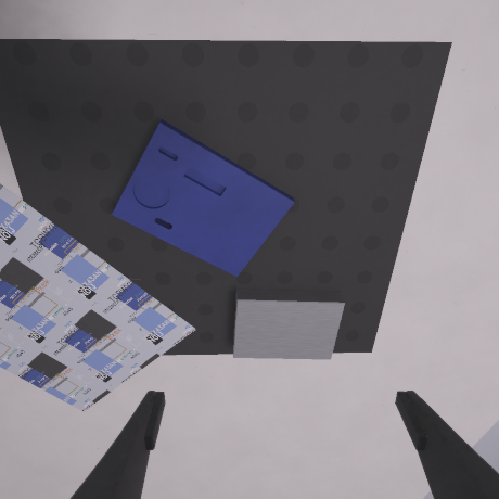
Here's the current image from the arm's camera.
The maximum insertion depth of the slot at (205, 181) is 0.5 cm.
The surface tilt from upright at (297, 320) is 90 degrees.
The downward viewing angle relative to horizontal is 57 degrees.
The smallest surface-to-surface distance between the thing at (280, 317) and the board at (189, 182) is 2.1 cm.
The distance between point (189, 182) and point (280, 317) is 17.0 cm.
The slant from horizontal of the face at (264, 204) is 0 degrees.
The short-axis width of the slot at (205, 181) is 1.0 cm.
